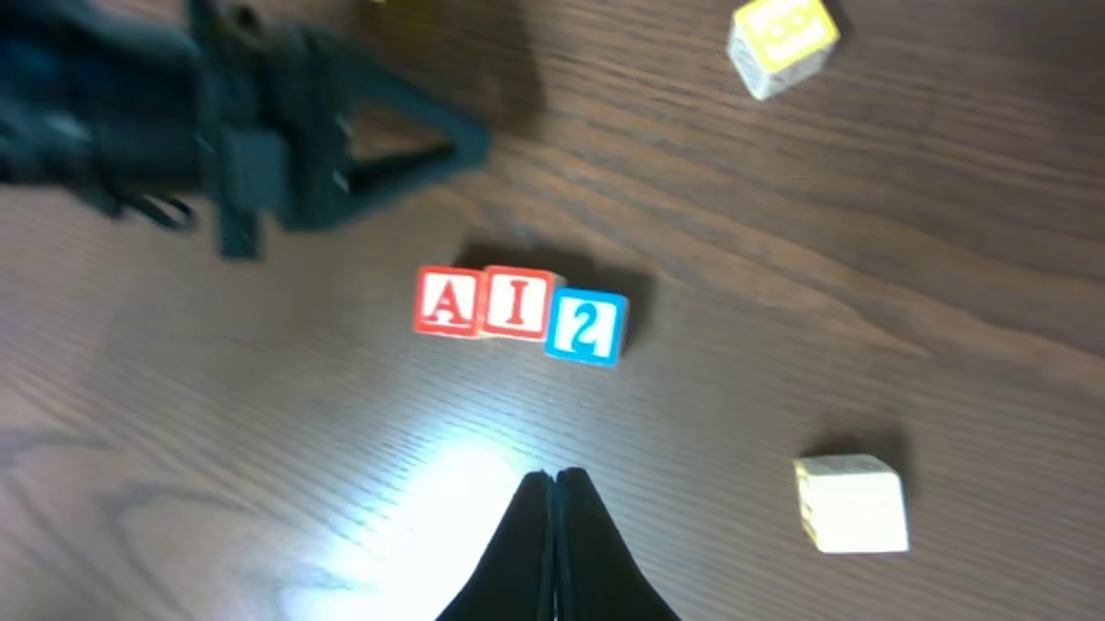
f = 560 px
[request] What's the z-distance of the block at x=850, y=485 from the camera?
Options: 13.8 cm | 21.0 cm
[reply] 21.0 cm
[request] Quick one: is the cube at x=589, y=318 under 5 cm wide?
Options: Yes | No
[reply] Yes
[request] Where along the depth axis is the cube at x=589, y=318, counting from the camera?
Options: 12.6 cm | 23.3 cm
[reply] 23.3 cm
